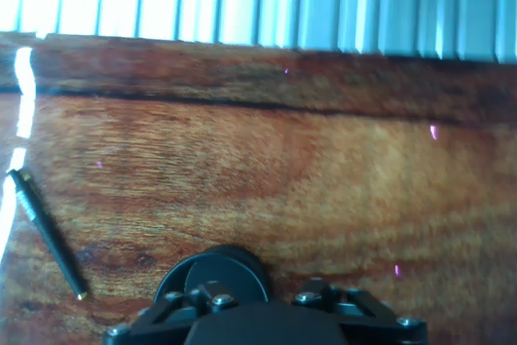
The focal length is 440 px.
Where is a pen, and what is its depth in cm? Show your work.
Pixel: (32, 204)
Edge pixels: (13, 169), (84, 298)
Apparent size = √((84 - 13)² + (298 - 169)²) = 147 px
True size ≈ 14.1 cm
Distance from the camera = focal length × true size / apparent size = 440 × 14.1 / 147 = 42.2 cm
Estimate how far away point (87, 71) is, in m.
0.44
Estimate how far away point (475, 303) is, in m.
0.42
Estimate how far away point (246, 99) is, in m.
0.43
